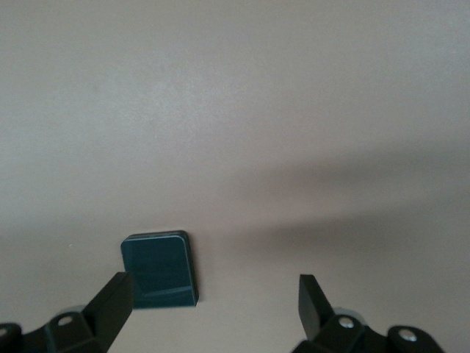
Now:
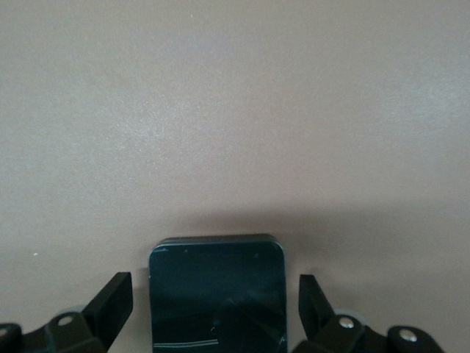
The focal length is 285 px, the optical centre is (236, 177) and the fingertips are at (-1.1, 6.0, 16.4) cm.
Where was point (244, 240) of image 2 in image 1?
[165, 236]
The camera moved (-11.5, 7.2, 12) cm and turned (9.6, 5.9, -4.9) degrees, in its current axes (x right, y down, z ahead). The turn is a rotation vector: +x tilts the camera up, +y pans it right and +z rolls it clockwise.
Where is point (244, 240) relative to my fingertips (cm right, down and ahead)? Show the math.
Match in image 1: (165, 236)
Lens distortion: small
With the camera's turn undone = (165, 236) rotated by (-9.6, -5.9, 4.9) degrees = (121, 283)
Parallax in x = 121 - 244 = -123 px
Pixels from centre = 121 - 236 = -115 px
Depth = (focal length * move right - pixels from centre * move ahead) / parallax = (285 * (-11.5) - (-115) * 12) / (-123) = (-3277.5 - (-1380)) / (-123) = -1897.5 / (-123) = 15.4 cm
Right of the camera = (x - centre x) * depth / focal length = (244 - 236) * 15.4 / 285 = 0.4 cm
Down from the camera = (y - centre y) * depth / focal length = (240 - 177) * 15.4 / 285 = 3.4 cm
Offset = (right, down, depth) - fingertips = (0.4, 3.4, 15.4) - (-1.1, 6.0, 16.4) = (1.5, -2.6, -1.0) cm
Between the fingers? no
